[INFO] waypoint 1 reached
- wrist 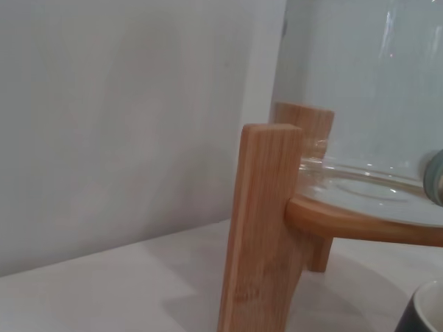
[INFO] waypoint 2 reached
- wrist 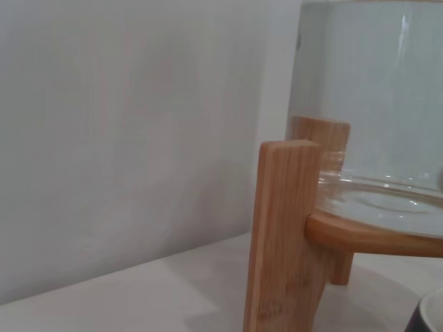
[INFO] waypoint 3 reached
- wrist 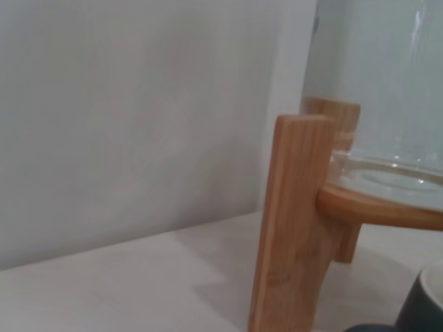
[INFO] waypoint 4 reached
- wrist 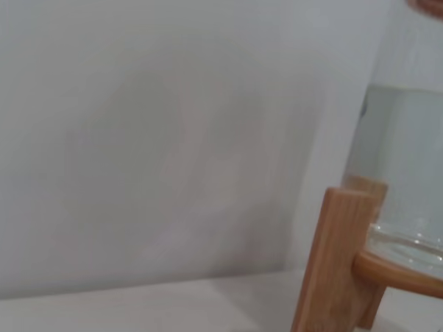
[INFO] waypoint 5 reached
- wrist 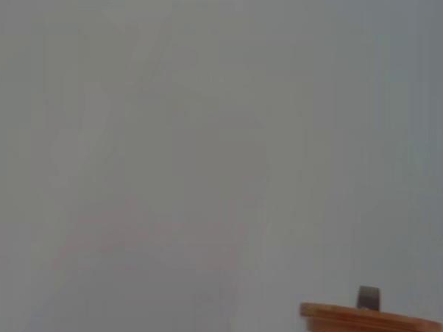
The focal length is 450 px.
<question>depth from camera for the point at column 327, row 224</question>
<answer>0.637 m</answer>
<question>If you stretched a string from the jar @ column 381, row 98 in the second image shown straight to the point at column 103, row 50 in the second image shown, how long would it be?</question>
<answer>0.209 m</answer>
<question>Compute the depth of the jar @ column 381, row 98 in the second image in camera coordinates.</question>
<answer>0.241 m</answer>
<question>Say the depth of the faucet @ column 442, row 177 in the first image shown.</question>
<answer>0.226 m</answer>
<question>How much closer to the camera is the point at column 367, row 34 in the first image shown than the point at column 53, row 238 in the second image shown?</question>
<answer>0.122 m</answer>
